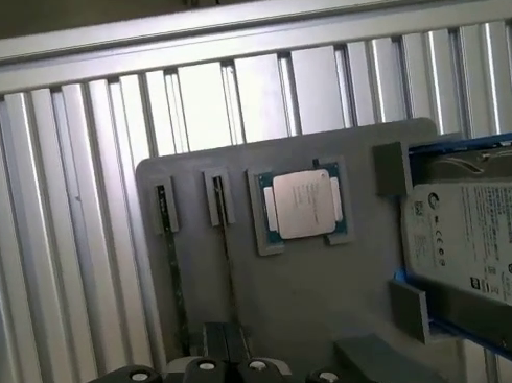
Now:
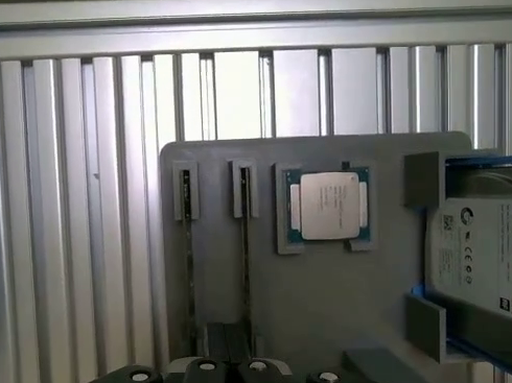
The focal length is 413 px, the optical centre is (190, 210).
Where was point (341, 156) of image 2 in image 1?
[309, 154]
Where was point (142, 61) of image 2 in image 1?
[109, 83]
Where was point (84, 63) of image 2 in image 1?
[53, 92]
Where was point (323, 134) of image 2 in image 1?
[291, 134]
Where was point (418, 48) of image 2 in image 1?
[374, 41]
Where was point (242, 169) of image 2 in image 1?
[214, 179]
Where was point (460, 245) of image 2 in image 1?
[431, 229]
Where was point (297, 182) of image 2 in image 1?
[269, 184]
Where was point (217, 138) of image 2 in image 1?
[189, 149]
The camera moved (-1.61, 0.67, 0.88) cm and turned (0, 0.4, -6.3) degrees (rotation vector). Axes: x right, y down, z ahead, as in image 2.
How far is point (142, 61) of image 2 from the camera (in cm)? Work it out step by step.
In image 1: (109, 83)
Lens distortion: small
Corrected for the turn = (109, 83) rotated by (0, -0.4, 6.3) degrees = (120, 75)
Parallax in x = 120 - 142 = -22 px
Pixels from centre = 120 - 190 = -70 px
Depth = (focal length * move right - pixels from centre * move ahead) / parallax = (413 * (-1.61) - (-70) * 0.88) / (-22) = (-664.93 - (-61.6)) / (-22) = -603.33 / (-22) = 27.4 cm
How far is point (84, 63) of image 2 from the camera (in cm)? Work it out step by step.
In image 1: (53, 92)
Lens distortion: small
Corrected for the turn = (53, 92) rotated by (0, -0.4, 6.3) degrees = (64, 77)
Parallax in x = 64 - 84 = -20 px
Pixels from centre = 64 - 190 = -126 px
Depth = (focal length * move right - pixels from centre * move ahead) / parallax = (413 * (-1.61) - (-126) * 0.88) / (-20) = (-664.93 - (-110.88)) / (-20) = -554.05 / (-20) = 27.7 cm
